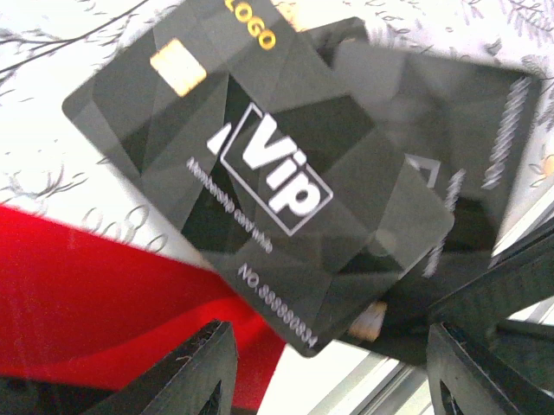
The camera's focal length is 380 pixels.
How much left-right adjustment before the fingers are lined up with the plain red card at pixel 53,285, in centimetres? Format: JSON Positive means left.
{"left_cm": 6.6}
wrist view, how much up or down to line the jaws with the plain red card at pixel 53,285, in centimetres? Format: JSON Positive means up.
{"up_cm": 1.8}
